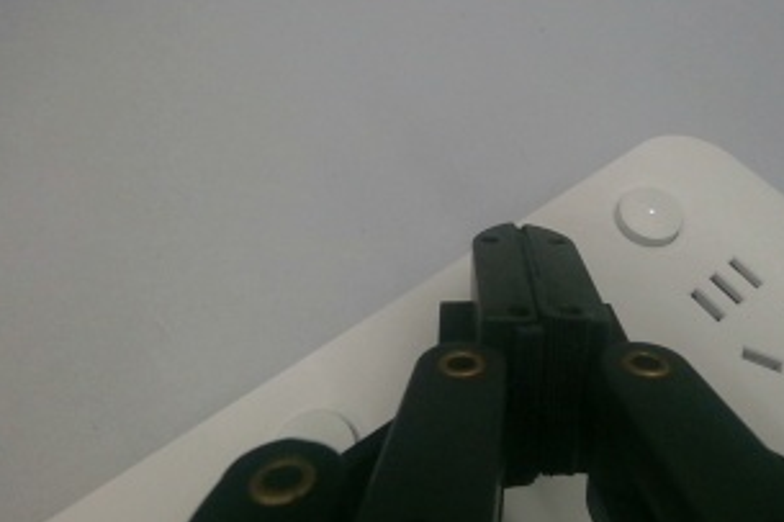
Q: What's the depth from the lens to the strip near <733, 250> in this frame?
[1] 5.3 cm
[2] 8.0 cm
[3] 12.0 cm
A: [3] 12.0 cm
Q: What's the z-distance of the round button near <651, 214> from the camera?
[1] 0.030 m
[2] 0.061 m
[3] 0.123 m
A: [3] 0.123 m
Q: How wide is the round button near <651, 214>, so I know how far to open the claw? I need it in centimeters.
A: 1.4 cm
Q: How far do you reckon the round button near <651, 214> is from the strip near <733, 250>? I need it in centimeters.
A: 1.9 cm
